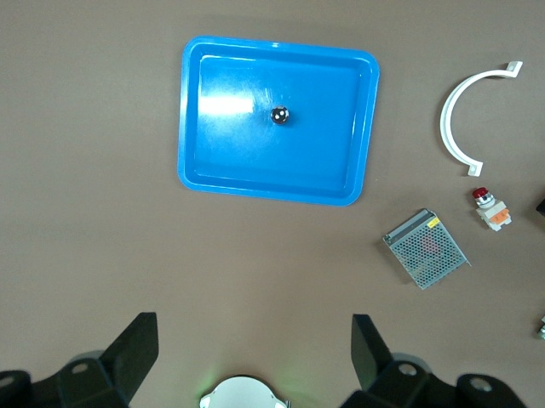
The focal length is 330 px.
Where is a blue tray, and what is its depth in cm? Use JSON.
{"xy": [192, 171], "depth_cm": 61.6}
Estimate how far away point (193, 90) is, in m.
0.585
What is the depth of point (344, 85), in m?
0.580
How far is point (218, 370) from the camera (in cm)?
71.3
